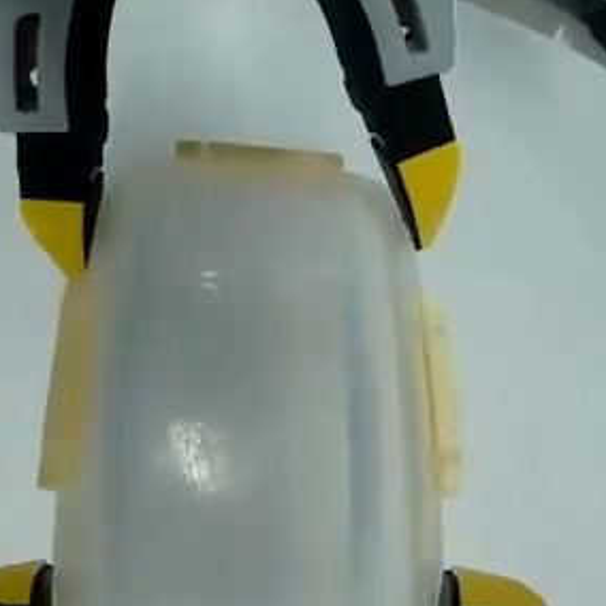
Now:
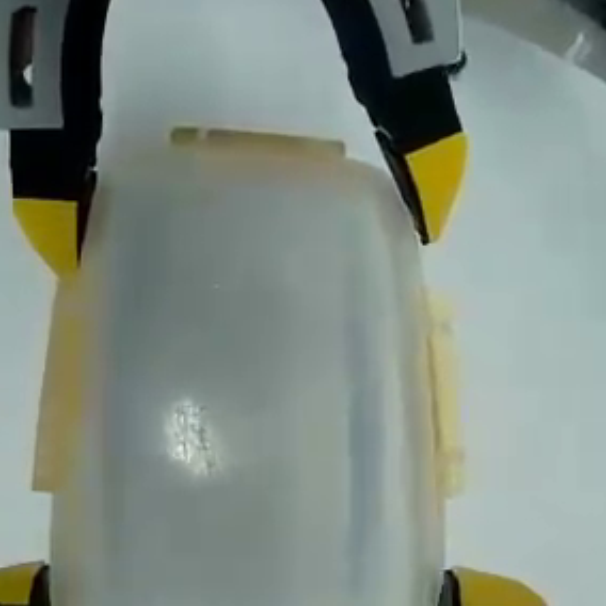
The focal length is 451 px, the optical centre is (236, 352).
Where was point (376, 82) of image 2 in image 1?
on the gripper
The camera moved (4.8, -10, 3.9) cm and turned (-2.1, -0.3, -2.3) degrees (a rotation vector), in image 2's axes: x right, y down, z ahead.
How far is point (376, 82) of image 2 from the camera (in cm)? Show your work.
Match in image 1: it moves with the camera, so can't triangulate
Depth ≈ 9.7 cm
